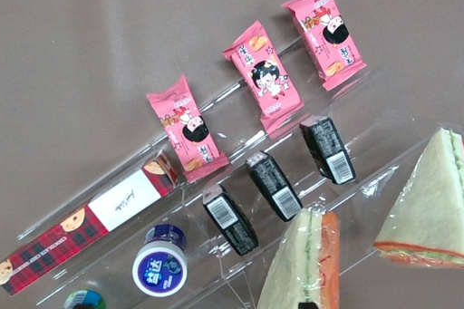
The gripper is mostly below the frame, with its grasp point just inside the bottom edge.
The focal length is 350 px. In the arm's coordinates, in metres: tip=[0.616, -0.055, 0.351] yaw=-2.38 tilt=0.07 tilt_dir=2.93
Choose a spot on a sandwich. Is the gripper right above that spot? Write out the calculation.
Sandwich: at (304, 276)
Going straight down, the gripper lands at: (205, 196)
Offset right in the picture ~ 0.089 m
Offset up in the picture ~ -0.063 m
Picture right, in the arm's axes = (cos(yaw), sin(yaw)) = (cos(-2.38), sin(-2.38)) = (-0.724, -0.690)
Picture up, in the arm's axes = (-sin(yaw), cos(yaw)) = (0.690, -0.724)
Move = offset right * picture right + offset up * picture up = 0.089 * (-0.724, -0.690) + (-0.063) * (0.690, -0.724) = (-0.108, -0.016) m
Target = tip + move = (0.616, -0.055) + (-0.108, -0.016) = (0.508, -0.071) m
Length of the move = sqrt((-0.108)**2 + (-0.016)**2) = 0.109 m
Lined up (within 0.02 m)? 0.109 >= 0.02, so no
